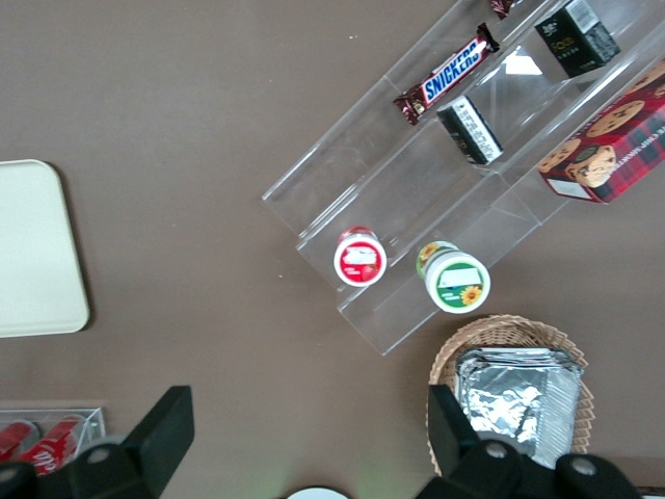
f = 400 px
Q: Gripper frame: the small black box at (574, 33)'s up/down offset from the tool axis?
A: Nudge it 238 mm up.
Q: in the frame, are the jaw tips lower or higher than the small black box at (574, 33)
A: The jaw tips are lower in the frame.
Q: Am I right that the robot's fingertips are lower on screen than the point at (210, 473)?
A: No.
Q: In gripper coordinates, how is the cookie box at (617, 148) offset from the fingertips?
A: Go 244 mm to the right, 115 mm up and 195 mm forward.
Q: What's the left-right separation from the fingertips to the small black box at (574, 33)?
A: Probably 247 mm to the right.
